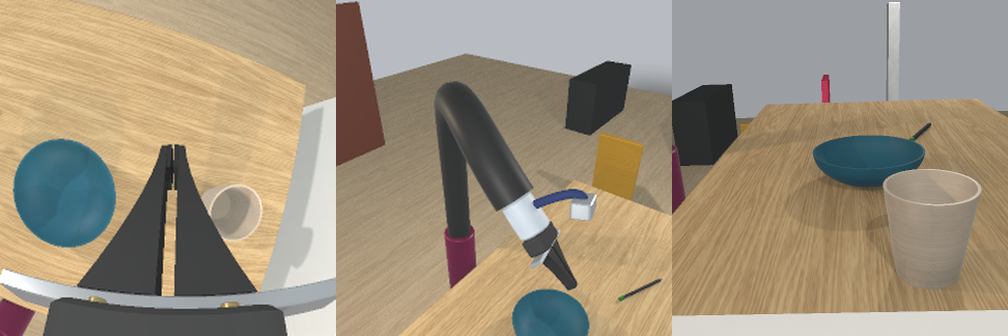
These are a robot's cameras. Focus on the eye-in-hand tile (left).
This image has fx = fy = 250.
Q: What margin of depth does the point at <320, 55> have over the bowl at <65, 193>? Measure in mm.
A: 1147
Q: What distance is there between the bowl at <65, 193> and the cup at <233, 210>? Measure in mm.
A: 291
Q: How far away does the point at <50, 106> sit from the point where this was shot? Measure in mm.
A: 391
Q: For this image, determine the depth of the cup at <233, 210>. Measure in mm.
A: 429
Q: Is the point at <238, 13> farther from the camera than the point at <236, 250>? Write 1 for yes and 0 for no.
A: 1
